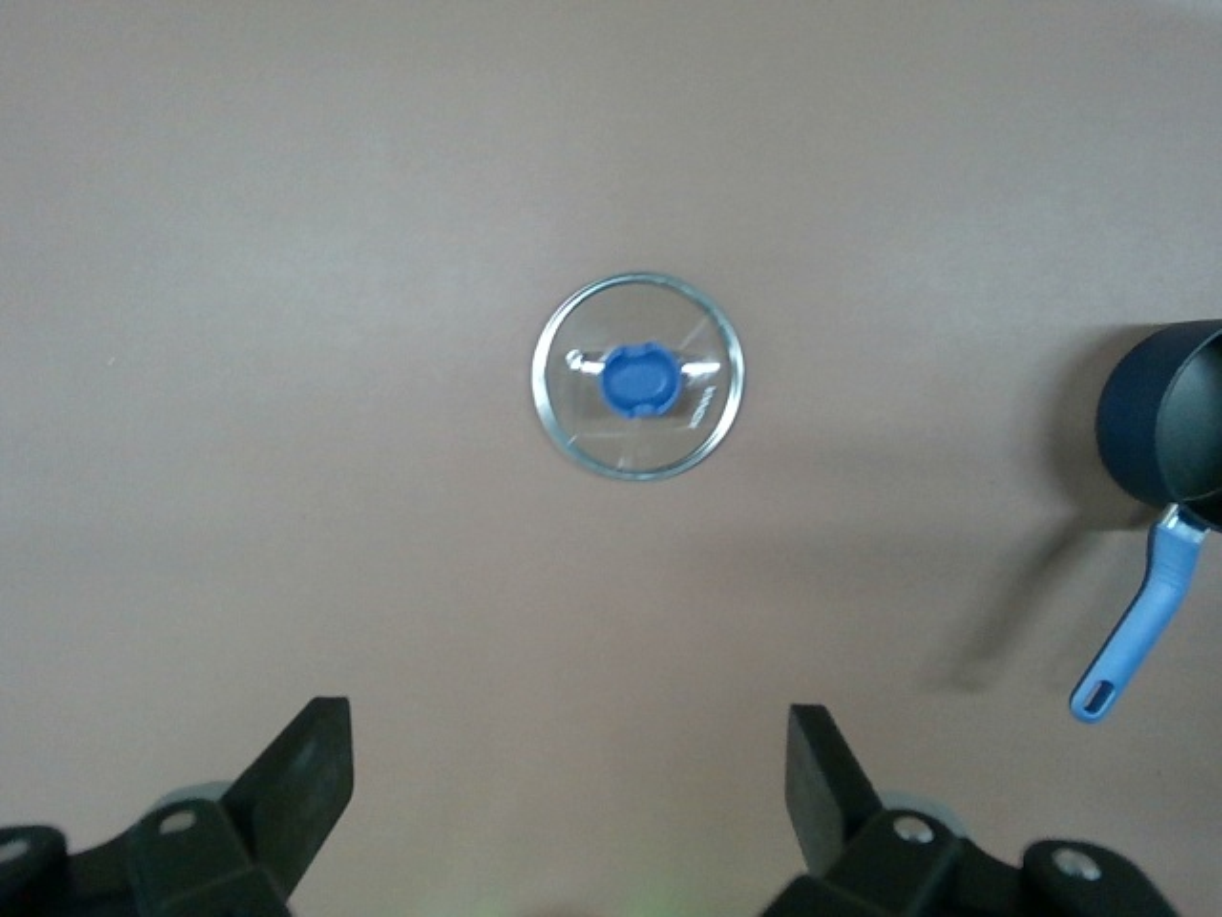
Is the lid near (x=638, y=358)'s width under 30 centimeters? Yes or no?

yes

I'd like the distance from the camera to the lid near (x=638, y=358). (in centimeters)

I'd estimate 56.3 centimeters.

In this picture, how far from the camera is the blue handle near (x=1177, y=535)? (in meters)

It's about 0.557 meters away.

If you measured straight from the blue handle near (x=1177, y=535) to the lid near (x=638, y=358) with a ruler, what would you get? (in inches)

That's roughly 16.9 inches.

